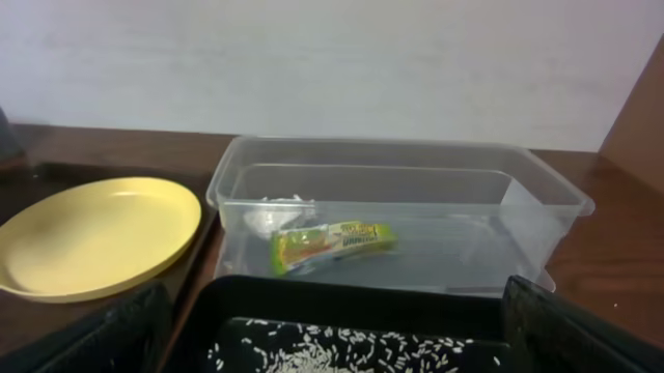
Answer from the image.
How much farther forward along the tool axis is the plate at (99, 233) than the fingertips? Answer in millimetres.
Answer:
Close to 228mm.
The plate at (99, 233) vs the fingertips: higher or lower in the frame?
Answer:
The plate at (99, 233) is higher in the frame.
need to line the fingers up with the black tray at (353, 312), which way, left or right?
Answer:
Right, that's it.
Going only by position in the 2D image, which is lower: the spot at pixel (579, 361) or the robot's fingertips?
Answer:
In the 2D image, the spot at pixel (579, 361) appears lower than the robot's fingertips.
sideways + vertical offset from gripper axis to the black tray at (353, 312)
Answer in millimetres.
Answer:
It's 19mm right and 134mm down in the gripper's frame.
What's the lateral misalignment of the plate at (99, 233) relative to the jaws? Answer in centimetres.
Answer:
24.6cm left or so.
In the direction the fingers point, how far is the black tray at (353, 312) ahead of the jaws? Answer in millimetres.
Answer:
131mm in the pointing direction.
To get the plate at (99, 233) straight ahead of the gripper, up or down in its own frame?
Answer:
To aim directly at the plate at (99, 233), the end effector must shift, in its own frame, down.
